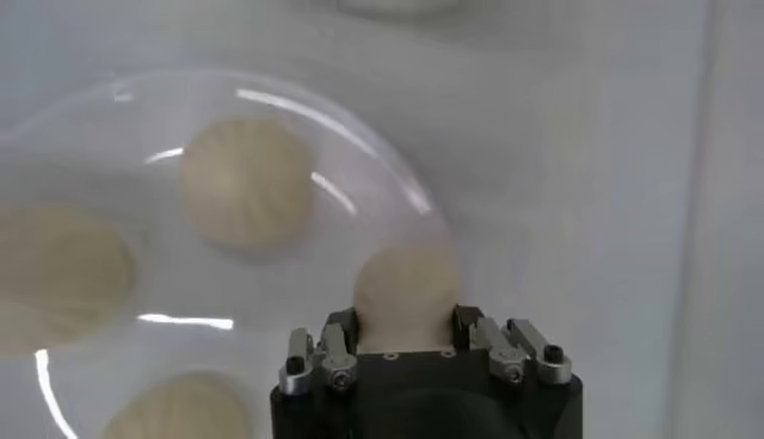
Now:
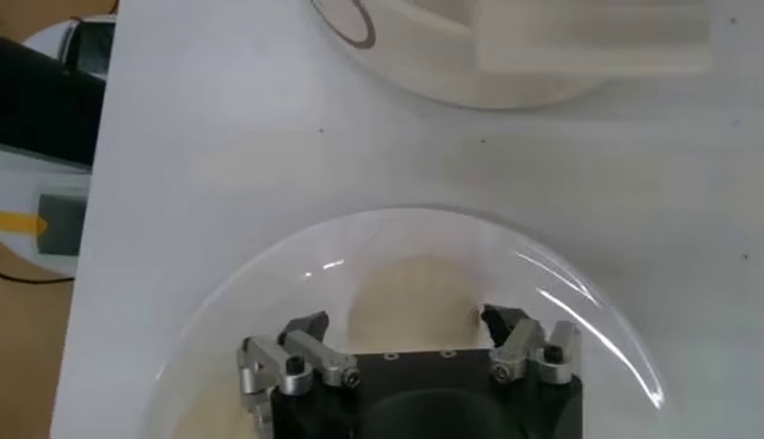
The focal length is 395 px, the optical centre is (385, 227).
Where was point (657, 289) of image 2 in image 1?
[476, 191]
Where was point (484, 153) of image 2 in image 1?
[344, 47]
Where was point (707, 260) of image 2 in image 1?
[518, 174]
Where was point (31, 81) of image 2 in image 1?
out of view
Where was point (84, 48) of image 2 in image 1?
out of view
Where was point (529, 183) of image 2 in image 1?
[382, 82]
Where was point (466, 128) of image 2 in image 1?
[331, 20]
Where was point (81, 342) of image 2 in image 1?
out of view
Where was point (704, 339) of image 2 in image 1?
[506, 237]
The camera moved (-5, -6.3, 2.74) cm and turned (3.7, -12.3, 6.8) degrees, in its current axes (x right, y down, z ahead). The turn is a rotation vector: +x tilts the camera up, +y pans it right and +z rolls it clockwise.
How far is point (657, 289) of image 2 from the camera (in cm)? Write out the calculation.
Same point in image 1: (476, 191)
Lens distortion: small
Without the rotation = (476, 191) rotated by (-3.7, 12.3, -6.8) degrees = (567, 198)
Disparity in y = 198 - 289 = -91 px
Pixels from centre = 198 - 227 = -29 px
Depth = (focal length × move down - pixels from centre × move ahead) / disparity = (395 × (-6.3) - (-29) × 2.74) / (-91) = (-2488.5 - (-79.46)) / (-91) = -2409.04 / (-91) = 26.5 cm
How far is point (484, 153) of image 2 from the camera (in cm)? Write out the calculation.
Same point in image 1: (344, 47)
Lens distortion: small
Without the rotation = (344, 47) rotated by (-3.7, 12.3, -6.8) degrees = (410, 79)
Disparity in x = 410 - 484 = -74 px
Pixels from centre = 410 - 385 = 25 px
Depth = (focal length × move right - pixels from centre × move ahead) / disparity = (395 × (-5) - 25 × 2.74) / (-74) = (-1975 - 68.5) / (-74) = -2043.5 / (-74) = 27.6 cm
